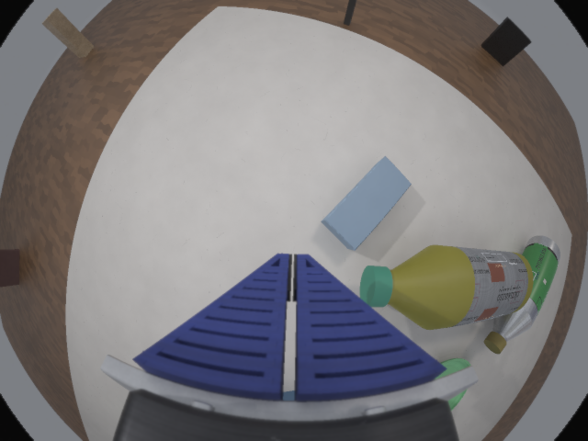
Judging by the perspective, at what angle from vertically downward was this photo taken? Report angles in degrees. ~4 deg
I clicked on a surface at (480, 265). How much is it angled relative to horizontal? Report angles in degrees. ~40 deg
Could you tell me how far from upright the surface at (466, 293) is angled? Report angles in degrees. ~86 deg
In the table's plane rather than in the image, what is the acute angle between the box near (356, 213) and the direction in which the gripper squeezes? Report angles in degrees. ~47 deg
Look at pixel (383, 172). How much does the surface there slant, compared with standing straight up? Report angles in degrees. ~90 deg
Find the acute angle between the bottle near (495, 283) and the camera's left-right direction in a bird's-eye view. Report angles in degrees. ~7 deg
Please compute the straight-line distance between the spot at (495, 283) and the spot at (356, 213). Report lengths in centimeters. ~13.2 cm
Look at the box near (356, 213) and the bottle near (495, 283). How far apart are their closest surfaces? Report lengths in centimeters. ~1.5 cm
